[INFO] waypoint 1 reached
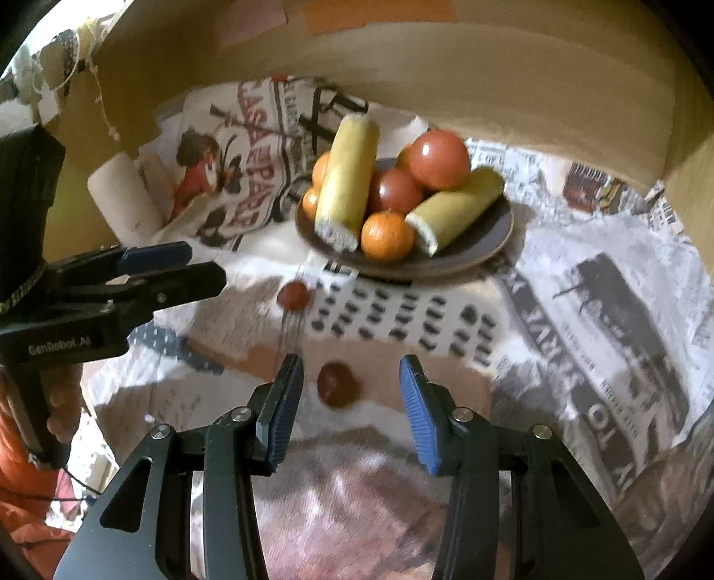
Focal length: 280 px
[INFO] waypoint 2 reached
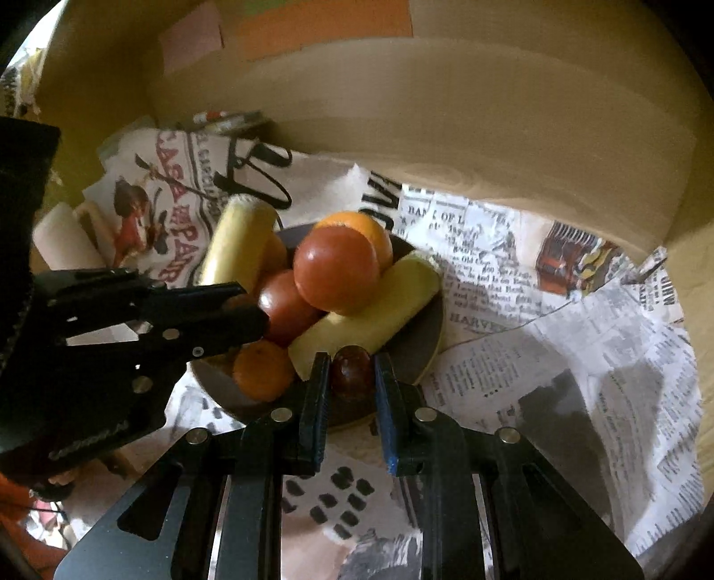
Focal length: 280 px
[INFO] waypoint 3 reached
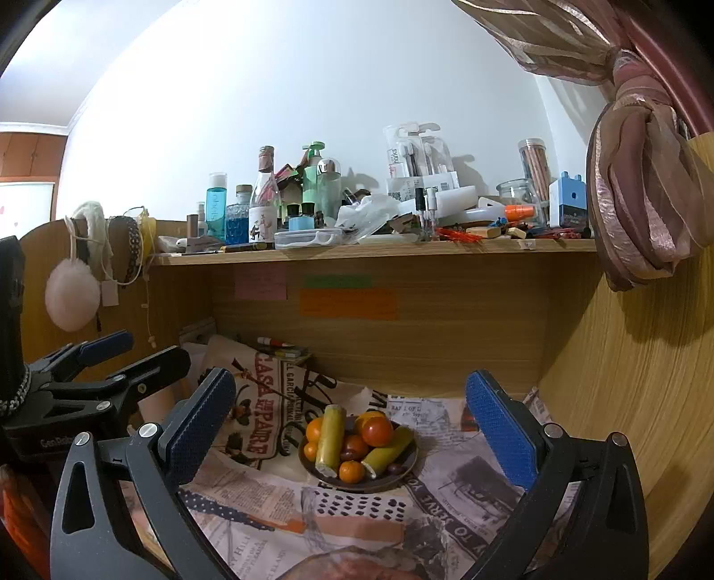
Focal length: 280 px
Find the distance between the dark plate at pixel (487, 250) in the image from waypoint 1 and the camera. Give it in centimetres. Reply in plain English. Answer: The z-distance from the camera to the dark plate at pixel (487, 250) in the image from waypoint 1 is 17.6 centimeters.
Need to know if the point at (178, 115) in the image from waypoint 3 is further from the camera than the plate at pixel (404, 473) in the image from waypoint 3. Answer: yes
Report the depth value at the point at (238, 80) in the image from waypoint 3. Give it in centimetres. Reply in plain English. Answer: The point at (238, 80) in the image from waypoint 3 is at a depth of 56.6 centimeters.
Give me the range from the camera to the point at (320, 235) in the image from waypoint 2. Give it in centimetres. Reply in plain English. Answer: The estimated depth of the point at (320, 235) in the image from waypoint 2 from the camera is 14.0 centimeters.
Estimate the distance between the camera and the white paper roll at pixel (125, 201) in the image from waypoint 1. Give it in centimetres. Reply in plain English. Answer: The white paper roll at pixel (125, 201) in the image from waypoint 1 is at a depth of 27.8 centimeters.
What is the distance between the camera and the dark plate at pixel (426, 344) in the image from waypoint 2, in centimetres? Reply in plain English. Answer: The range from the camera to the dark plate at pixel (426, 344) in the image from waypoint 2 is 16.5 centimeters.
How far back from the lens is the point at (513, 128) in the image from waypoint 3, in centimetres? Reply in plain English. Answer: The picture puts the point at (513, 128) in the image from waypoint 3 at a depth of 41.8 centimeters.
